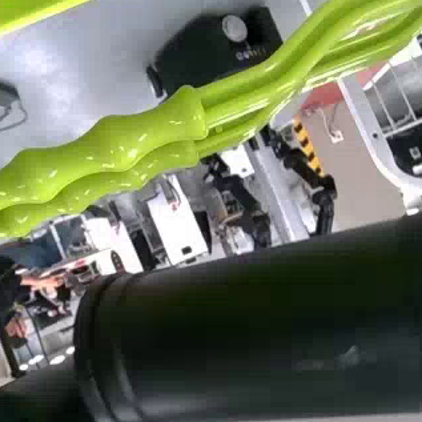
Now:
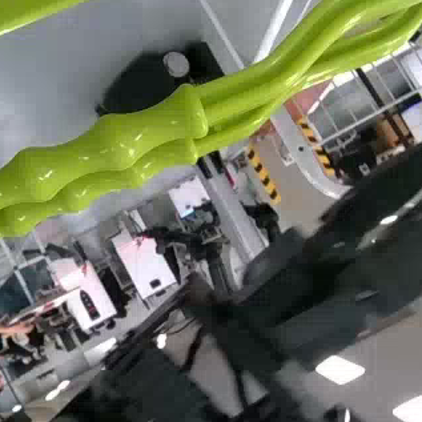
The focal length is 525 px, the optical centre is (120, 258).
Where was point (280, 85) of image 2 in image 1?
moved
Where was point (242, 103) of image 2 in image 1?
moved
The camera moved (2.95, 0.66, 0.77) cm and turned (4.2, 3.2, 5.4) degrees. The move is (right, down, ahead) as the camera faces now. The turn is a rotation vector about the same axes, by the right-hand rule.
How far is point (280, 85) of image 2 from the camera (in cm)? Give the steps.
Match in image 1: it moved, so can't triangulate
Depth by eye ≈ 15.0 cm
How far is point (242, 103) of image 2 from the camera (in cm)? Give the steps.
Match in image 1: it moved, so can't triangulate
Depth by eye ≈ 15.1 cm
